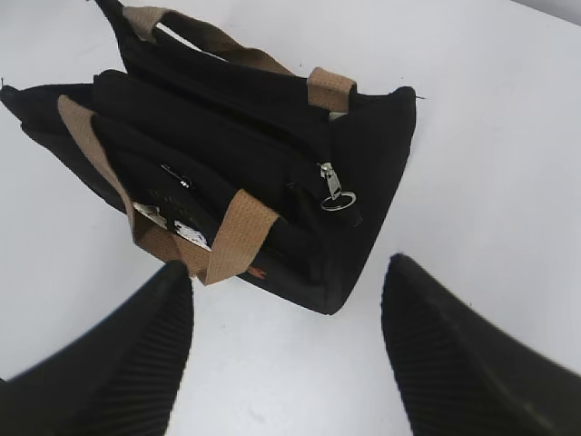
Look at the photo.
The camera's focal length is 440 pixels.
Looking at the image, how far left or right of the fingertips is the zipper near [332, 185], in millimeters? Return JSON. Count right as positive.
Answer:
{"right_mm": 28}
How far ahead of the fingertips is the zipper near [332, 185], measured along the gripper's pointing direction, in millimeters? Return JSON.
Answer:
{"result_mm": 136}
